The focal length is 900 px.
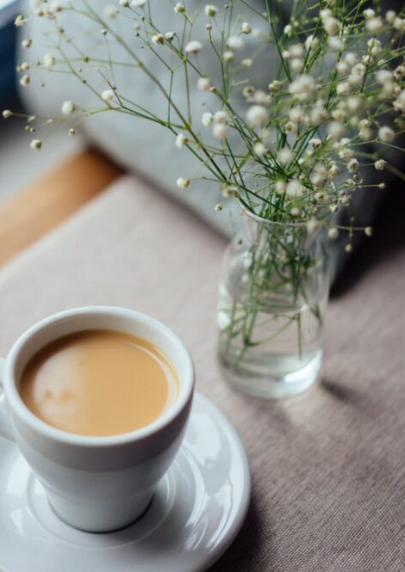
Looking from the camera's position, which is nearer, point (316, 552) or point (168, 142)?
point (316, 552)

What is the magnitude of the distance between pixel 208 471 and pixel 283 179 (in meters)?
0.23

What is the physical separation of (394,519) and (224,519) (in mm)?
141

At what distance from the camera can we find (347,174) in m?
0.86

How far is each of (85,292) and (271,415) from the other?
22 centimetres

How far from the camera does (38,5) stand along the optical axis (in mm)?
764

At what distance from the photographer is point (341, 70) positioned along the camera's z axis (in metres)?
0.56

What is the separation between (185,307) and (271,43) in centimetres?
26

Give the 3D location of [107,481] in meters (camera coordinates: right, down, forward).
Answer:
(-0.06, 0.12, 0.58)

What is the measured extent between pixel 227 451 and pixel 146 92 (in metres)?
0.39

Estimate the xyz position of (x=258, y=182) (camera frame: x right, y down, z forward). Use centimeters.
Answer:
(4, -8, 69)

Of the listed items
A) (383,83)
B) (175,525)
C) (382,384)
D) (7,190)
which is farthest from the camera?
(7,190)

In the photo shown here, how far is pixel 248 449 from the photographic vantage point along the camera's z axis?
75 cm

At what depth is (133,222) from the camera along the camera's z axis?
943 mm

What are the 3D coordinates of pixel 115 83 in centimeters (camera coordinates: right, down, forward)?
(-9, -21, 91)

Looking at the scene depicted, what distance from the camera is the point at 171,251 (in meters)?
0.92

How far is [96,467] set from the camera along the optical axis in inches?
22.3

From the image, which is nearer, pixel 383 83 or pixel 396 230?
pixel 383 83

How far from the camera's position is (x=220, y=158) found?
89 cm

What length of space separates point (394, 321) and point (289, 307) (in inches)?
5.9

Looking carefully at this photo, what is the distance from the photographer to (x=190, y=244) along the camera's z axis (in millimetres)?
927

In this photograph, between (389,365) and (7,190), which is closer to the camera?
(389,365)

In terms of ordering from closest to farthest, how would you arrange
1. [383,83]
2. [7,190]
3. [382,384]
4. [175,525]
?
[383,83] < [175,525] < [382,384] < [7,190]
